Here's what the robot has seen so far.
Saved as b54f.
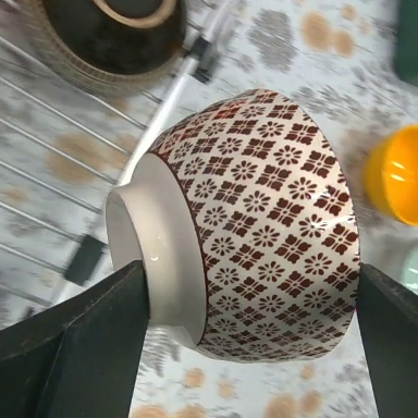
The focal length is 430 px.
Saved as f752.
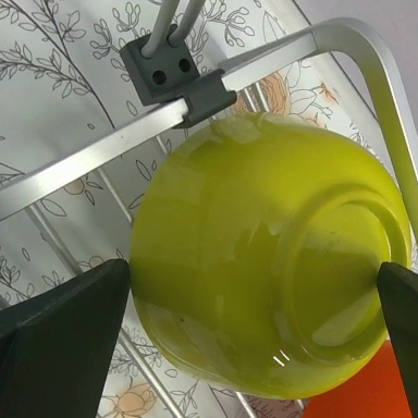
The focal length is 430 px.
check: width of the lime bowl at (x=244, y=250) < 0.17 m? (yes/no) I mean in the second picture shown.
yes
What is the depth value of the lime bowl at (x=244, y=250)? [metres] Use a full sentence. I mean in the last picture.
The image puts the lime bowl at (x=244, y=250) at a depth of 0.121 m.
